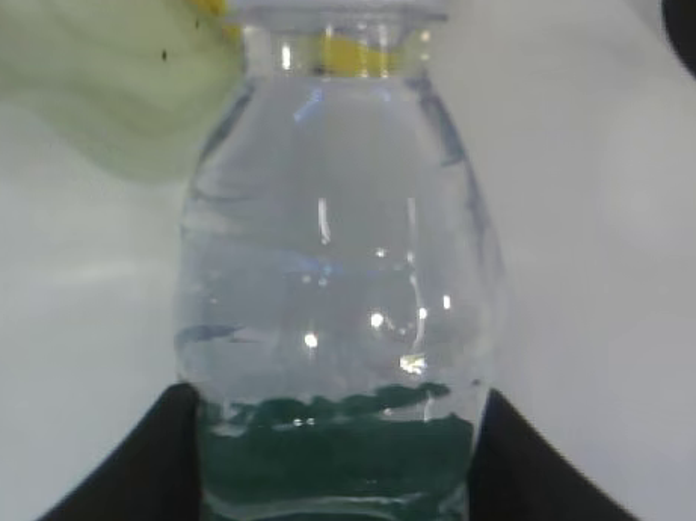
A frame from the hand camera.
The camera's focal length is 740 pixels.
Input: Tell me the distance between the camera and the point at <18, 169>. Reply in plain English.
Output: Roughly 0.26 m from the viewpoint.
Input: Am I right that the point at <132, 228> is closer to the camera than the point at <527, 458>, or not? Answer yes or no.
Output: No.
Input: I'd like the distance from the camera to the point at <655, 82>. Reply in plain English.
Output: Estimated at 0.31 m.
Input: I want to know how far the point at <489, 219> is from the camera. Reply in plain English.
Output: I'd estimate 0.28 m.
